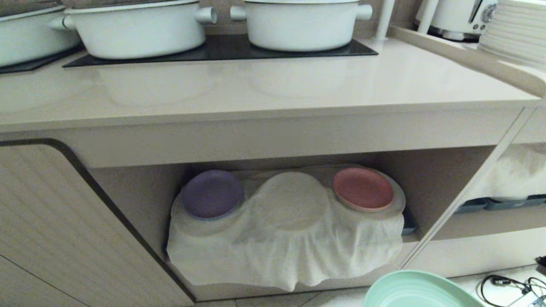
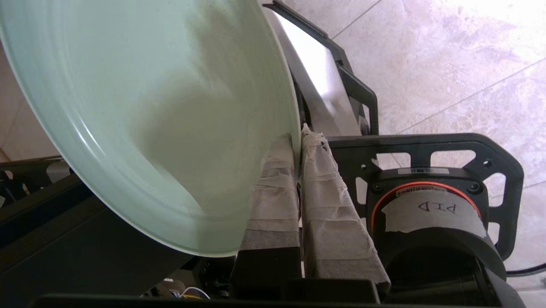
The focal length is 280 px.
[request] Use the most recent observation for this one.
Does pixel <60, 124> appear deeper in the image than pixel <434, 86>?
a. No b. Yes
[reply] a
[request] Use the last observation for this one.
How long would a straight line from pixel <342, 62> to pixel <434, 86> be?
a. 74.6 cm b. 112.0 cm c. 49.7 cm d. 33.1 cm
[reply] d
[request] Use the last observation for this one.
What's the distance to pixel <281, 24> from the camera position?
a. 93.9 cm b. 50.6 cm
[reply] b
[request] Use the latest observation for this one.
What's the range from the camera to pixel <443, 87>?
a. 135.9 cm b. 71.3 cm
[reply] b
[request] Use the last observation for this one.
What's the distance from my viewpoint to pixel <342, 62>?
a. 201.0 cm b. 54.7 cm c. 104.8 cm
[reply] b
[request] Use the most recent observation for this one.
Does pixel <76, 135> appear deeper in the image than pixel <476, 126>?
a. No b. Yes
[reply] a
